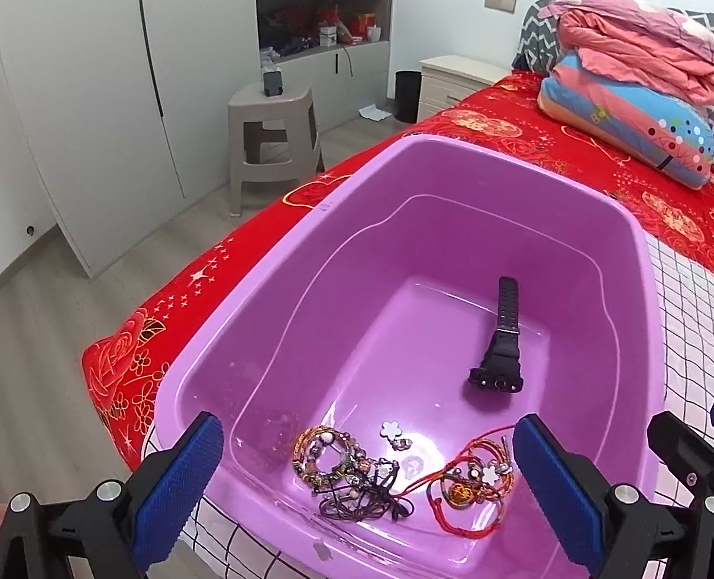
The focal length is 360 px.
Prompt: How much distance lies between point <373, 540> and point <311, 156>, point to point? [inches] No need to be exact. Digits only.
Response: 50

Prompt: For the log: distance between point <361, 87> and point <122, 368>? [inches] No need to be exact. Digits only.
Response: 83

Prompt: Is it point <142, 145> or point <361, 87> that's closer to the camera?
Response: point <142, 145>

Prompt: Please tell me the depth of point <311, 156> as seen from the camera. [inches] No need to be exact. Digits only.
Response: 51

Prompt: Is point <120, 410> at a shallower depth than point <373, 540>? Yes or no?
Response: no

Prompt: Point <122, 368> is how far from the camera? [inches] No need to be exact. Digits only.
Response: 15

